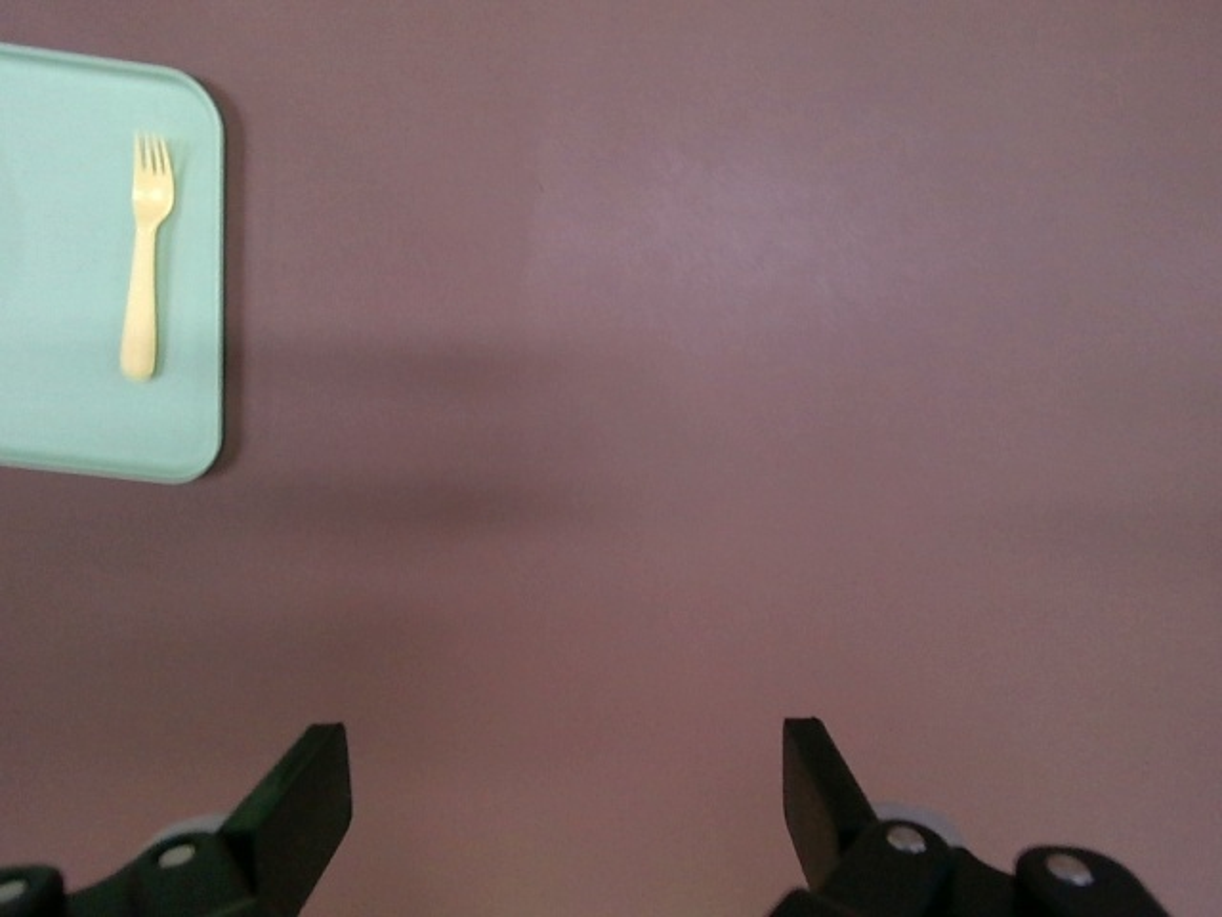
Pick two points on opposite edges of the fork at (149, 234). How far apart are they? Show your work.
Real size ≈ 15.9 cm
Edges: (140, 381), (156, 137)
Size in the image = √((156 − 140)² + (381 − 137)²) = 245 px
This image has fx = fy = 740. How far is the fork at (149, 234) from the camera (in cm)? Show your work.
Depth = focal length × real size / size in the image = 740 × 15.9 / 245 = 48.0 cm
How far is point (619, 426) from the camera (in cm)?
52.1
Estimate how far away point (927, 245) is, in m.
0.494
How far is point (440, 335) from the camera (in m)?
0.505
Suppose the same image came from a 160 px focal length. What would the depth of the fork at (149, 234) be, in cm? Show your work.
Depth = focal length × real size / size in the image = 160 × 15.9 / 245 = 10.4 cm
